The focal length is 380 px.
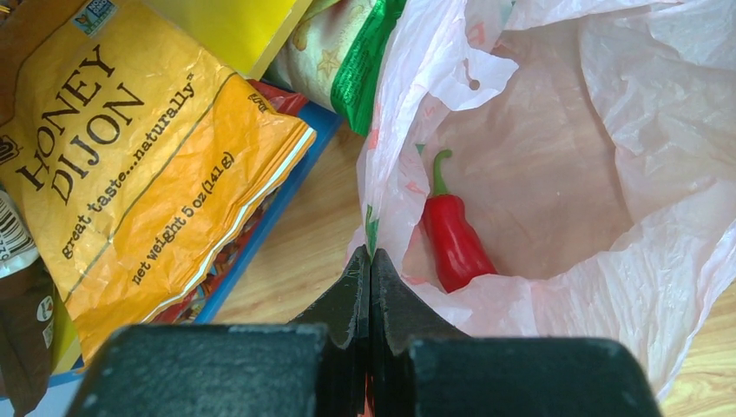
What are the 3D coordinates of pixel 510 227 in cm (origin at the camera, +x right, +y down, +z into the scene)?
(11.7, 1.3, 32.2)

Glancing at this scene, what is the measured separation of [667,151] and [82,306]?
412 mm

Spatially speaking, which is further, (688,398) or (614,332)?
(688,398)

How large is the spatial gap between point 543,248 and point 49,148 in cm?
34.6

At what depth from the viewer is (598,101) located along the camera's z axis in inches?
12.44

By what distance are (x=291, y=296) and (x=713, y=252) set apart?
316mm

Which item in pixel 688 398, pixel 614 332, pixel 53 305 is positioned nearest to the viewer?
pixel 614 332

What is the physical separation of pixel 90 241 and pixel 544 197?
1.064 feet

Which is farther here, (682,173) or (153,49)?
(682,173)

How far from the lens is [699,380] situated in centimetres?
27.1

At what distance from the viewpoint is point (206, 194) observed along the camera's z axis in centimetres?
20.5

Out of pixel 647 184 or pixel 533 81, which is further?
pixel 533 81

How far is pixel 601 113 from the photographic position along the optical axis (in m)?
0.314

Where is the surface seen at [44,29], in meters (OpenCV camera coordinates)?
(-0.188, -0.104, 0.211)

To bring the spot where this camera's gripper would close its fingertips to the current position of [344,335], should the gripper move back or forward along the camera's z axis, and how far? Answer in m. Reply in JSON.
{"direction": "back", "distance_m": 0.081}

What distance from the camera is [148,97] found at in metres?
0.206

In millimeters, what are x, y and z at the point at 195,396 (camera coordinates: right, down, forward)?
(-15, 15, 30)

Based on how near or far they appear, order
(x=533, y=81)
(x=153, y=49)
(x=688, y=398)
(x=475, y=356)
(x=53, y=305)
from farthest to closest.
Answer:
(x=533, y=81), (x=688, y=398), (x=53, y=305), (x=153, y=49), (x=475, y=356)

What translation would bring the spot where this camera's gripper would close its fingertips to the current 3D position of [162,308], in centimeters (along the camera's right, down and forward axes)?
(-11.1, 3.4, 4.8)

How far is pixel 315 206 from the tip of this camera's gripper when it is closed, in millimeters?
234

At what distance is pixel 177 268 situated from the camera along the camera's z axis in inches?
7.94

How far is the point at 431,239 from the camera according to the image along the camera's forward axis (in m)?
0.295

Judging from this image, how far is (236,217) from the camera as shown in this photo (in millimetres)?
199

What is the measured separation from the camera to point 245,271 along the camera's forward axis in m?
0.384

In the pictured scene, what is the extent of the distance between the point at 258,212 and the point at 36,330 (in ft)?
0.565

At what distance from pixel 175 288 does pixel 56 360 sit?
130 mm

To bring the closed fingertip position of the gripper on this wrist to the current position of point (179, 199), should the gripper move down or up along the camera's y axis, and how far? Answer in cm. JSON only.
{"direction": "up", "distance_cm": 2.4}
